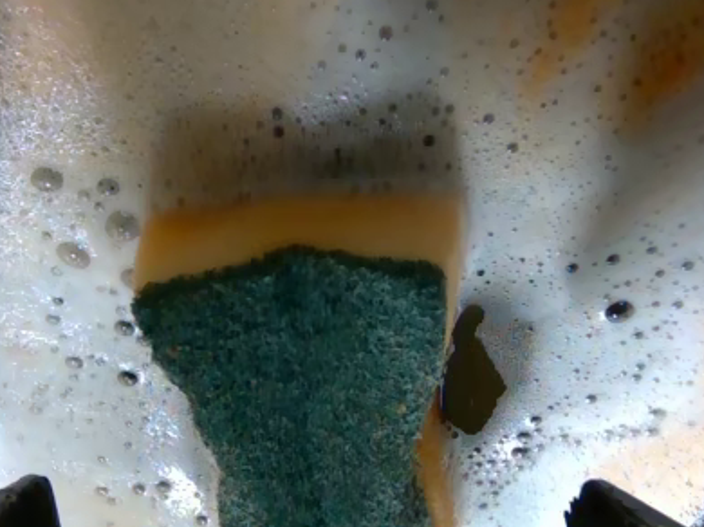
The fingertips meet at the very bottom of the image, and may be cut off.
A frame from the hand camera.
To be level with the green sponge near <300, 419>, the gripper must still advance 0.008 metres.
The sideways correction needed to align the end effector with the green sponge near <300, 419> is 0.001 metres left.
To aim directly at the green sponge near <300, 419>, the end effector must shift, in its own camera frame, up.
